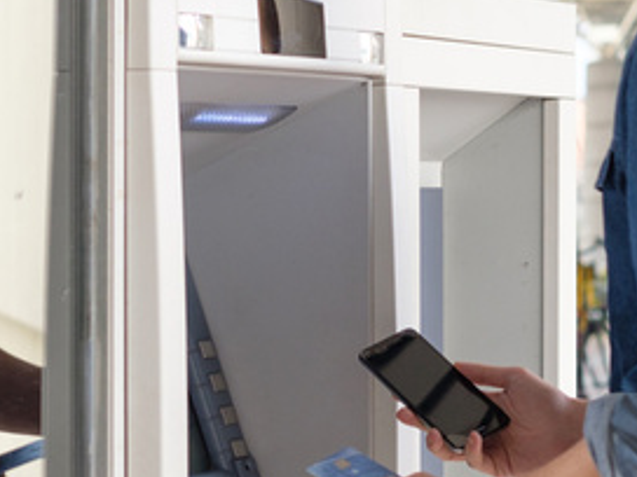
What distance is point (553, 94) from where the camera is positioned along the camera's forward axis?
2189mm

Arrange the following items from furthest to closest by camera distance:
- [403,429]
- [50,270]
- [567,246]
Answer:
1. [567,246]
2. [403,429]
3. [50,270]

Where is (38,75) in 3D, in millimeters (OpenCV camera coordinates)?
(-273, -158, 1540)

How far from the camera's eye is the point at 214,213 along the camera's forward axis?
197 cm

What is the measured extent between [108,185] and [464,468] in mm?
897

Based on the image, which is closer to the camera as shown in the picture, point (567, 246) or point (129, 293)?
point (129, 293)

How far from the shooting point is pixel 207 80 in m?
1.67

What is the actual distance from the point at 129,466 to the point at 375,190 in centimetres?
45

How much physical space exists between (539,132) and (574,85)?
9 cm

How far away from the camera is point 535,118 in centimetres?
221

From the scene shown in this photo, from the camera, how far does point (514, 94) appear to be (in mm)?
2135

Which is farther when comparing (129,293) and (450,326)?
(450,326)

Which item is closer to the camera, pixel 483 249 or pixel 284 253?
pixel 284 253

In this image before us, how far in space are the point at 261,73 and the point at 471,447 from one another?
481 millimetres

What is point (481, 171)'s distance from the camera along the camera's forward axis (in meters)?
2.27

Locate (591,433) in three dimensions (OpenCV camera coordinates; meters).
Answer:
(0.23, 0.16, 1.38)

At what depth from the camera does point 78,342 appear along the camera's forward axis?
1.59 m

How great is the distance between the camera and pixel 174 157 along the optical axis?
158cm

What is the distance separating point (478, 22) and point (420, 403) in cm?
55

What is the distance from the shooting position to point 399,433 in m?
1.86

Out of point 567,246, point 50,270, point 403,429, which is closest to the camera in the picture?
point 50,270

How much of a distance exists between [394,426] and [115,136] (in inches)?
20.3

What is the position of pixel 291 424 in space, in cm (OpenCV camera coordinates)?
(-3, 22, 192)
